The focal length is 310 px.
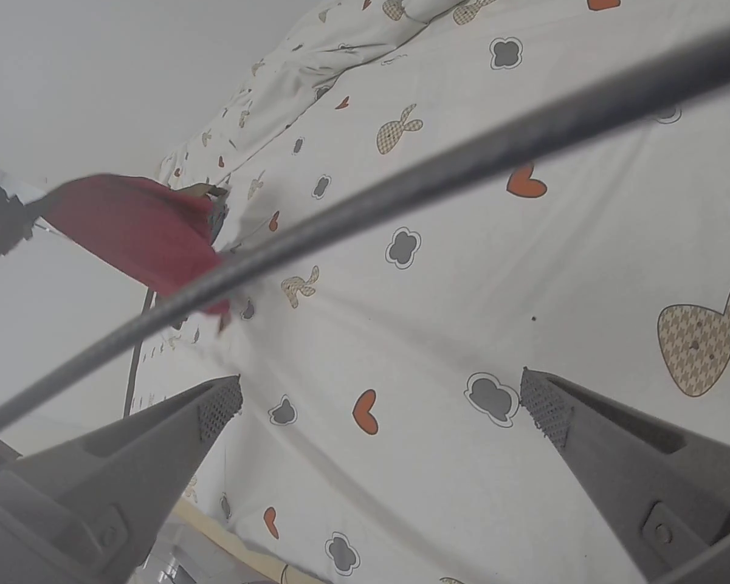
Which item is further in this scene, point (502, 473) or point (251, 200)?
point (251, 200)

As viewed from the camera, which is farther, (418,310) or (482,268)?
(418,310)

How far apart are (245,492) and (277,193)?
0.54 metres

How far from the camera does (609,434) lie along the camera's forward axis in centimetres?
5.7

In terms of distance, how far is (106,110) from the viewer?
114.4 centimetres

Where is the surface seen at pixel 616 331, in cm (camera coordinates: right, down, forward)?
(16.9, 3.4, 18.0)

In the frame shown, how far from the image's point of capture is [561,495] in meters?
0.18

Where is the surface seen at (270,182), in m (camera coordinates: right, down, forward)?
(-0.217, -0.242, 0.671)

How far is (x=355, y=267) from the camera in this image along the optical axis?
383mm

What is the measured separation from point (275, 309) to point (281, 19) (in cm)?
106.0

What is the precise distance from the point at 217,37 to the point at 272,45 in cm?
22.4

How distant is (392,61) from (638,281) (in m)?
0.50

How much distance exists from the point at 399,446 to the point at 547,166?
11.20 inches

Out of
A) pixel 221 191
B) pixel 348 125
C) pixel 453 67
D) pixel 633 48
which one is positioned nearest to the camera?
pixel 633 48

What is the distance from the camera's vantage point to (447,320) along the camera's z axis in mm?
280

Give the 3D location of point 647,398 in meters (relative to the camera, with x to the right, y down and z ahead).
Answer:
(0.176, 0.077, 0.157)

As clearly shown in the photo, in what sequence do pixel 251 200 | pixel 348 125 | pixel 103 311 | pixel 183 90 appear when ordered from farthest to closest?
1. pixel 103 311
2. pixel 183 90
3. pixel 251 200
4. pixel 348 125

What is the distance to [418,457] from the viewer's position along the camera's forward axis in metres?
0.27

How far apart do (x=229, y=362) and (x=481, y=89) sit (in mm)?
587

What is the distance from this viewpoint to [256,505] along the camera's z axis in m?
0.41

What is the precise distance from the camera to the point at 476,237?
10.88 inches

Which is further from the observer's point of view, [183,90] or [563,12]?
[183,90]

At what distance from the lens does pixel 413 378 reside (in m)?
0.29
